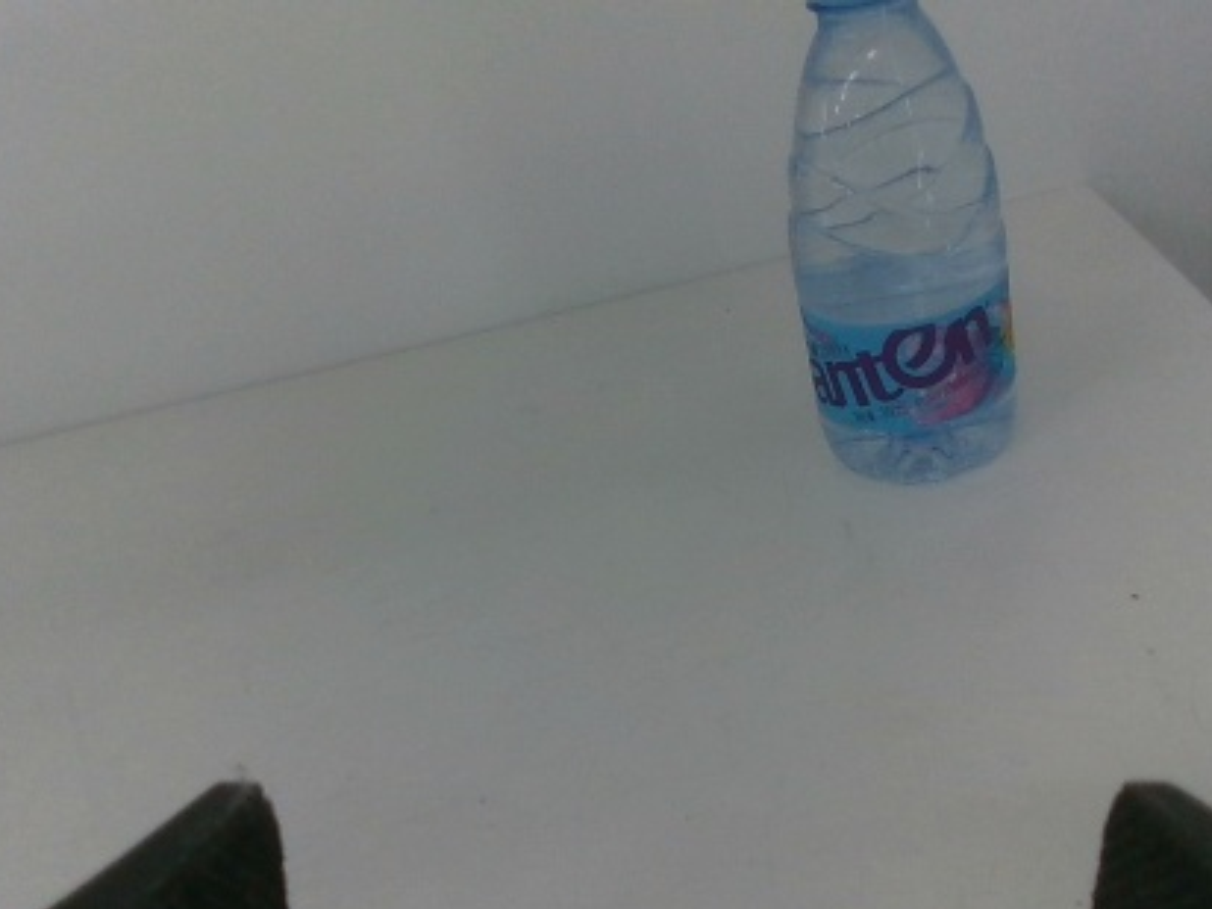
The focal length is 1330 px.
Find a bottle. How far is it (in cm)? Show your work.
Location: (895, 219)
Endpoints: (793, 247), (1001, 230)
Span in pixels = sqrt((1001 - 793)**2 + (247 - 230)**2) = 209 px
Real span ~ 6.2 cm
Distance from the camera = focal length * real span / span in pixels = 1330 * 6.2 / 209 = 39.5 cm
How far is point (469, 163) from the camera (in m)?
0.584
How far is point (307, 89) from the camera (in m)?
0.562
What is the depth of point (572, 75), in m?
0.567
